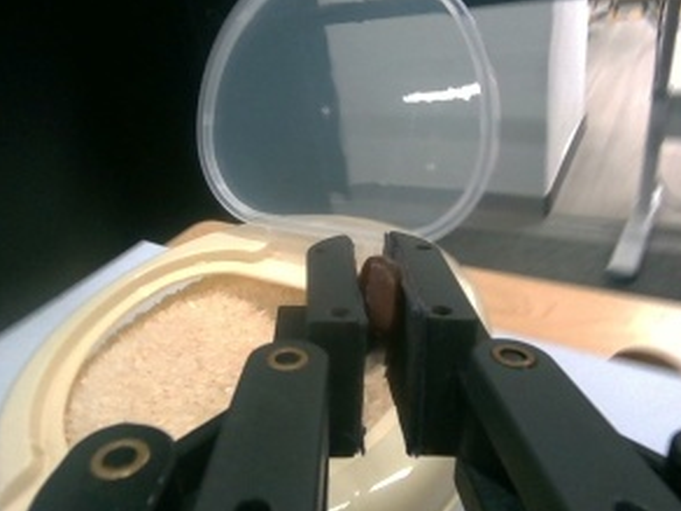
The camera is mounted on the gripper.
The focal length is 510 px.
How long would a straight line from the spot at (213, 246) to the spot at (388, 12) be?
(1) 14.7 centimetres
(2) 23.2 centimetres
1
How far is the spot at (388, 12) from where the picture was taken?
(1) 39.1 centimetres
(2) 72.4 centimetres
(3) 11.4 centimetres
(4) 21.1 centimetres
4
From the camera, how far is the spot at (399, 278)?
(1) 36.8 centimetres
(2) 9.4 centimetres
(3) 18.6 centimetres
2
I'd like the distance from the camera to the spot at (278, 89).
(1) 46.6 centimetres
(2) 25.3 centimetres
(3) 13.8 centimetres
2
Compute the depth of the spot at (59, 220) in camera coordinates.
(1) 453.8 centimetres
(2) 229.8 centimetres
(3) 116.3 centimetres
(4) 58.9 centimetres
3
